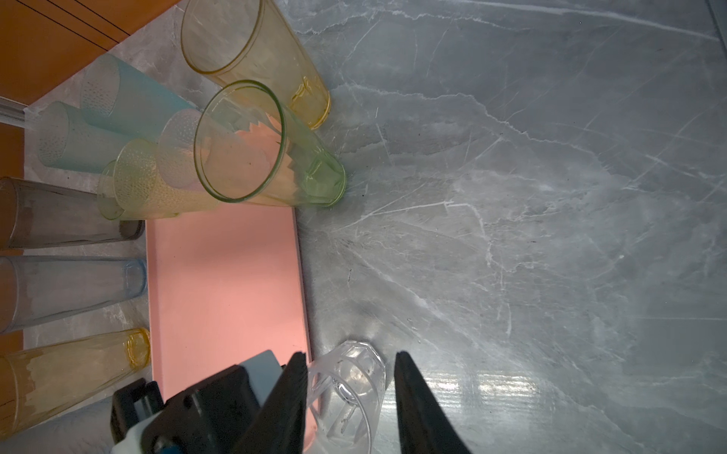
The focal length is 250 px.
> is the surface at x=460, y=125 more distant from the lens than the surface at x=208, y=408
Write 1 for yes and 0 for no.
1
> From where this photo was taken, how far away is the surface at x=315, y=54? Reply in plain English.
The surface at x=315, y=54 lies at roughly 13.0 inches from the camera.
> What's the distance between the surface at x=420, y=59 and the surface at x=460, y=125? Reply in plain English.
The surface at x=460, y=125 lies at a distance from the surface at x=420, y=59 of about 3.4 inches.
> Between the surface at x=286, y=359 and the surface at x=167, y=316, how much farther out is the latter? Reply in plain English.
The surface at x=167, y=316 is farther from the camera than the surface at x=286, y=359 by 3.0 inches.
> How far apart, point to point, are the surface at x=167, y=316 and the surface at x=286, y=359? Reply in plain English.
The straight-line distance between the surface at x=167, y=316 and the surface at x=286, y=359 is 8.5 inches.
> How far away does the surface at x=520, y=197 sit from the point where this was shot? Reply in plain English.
In this image, the depth of the surface at x=520, y=197 is roughly 9.5 inches.
